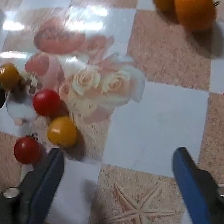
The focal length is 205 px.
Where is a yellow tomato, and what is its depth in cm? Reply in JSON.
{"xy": [62, 131], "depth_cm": 13.5}
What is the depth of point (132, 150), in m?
0.140
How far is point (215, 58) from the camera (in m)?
0.142
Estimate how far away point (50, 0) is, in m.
0.187
